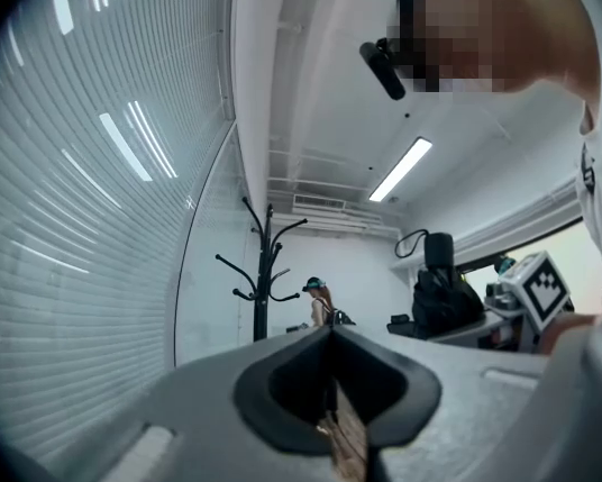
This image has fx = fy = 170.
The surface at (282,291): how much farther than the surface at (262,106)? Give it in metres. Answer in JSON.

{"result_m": 1.5}

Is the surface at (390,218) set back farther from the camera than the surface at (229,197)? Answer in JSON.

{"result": true}

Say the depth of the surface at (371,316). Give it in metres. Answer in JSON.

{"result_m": 3.0}

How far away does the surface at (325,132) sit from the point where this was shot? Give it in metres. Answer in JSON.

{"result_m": 2.2}

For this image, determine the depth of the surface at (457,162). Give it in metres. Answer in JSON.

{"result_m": 2.0}

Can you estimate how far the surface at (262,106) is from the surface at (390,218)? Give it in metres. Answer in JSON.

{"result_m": 3.3}

